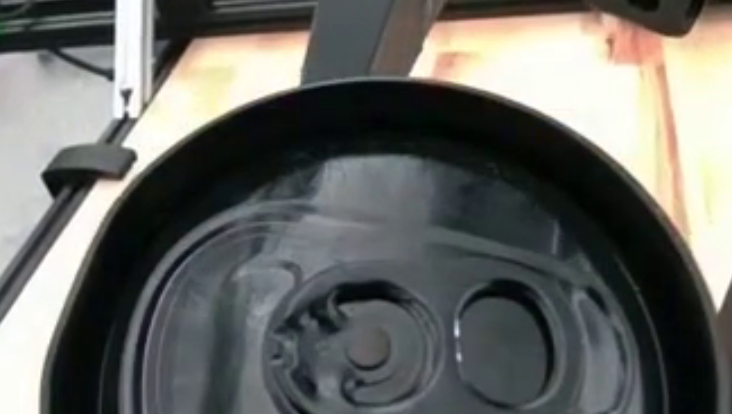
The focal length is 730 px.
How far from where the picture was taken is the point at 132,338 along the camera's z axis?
0.202 ft

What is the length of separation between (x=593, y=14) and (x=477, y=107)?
478mm

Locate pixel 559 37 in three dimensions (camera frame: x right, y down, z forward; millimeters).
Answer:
(124, -109, 494)

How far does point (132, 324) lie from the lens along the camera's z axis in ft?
0.204

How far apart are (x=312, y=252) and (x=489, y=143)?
0.76 inches

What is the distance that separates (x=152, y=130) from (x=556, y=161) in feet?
1.476

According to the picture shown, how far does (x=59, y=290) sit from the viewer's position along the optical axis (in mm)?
378

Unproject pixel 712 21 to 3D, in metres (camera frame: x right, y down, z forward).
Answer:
(0.215, -0.114, 0.481)

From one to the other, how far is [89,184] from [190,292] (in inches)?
16.55

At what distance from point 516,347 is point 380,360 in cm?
1.2

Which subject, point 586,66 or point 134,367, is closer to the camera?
point 134,367

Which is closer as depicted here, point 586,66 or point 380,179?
point 380,179

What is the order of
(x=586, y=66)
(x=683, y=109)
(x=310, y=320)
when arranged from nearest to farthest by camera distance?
(x=310, y=320)
(x=683, y=109)
(x=586, y=66)

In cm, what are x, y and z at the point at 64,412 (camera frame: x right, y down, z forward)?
(-2.5, 1.7, 5.8)

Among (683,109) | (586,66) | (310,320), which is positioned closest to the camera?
(310,320)

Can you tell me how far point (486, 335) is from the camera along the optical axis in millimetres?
61

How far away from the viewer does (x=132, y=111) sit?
1.657ft

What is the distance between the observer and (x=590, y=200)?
67 millimetres

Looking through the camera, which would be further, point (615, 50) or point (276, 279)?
point (615, 50)

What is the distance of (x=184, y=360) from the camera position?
0.060 metres

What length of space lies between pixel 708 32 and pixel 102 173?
1.259 ft

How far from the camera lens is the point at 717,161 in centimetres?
38.1

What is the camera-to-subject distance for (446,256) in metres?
0.064
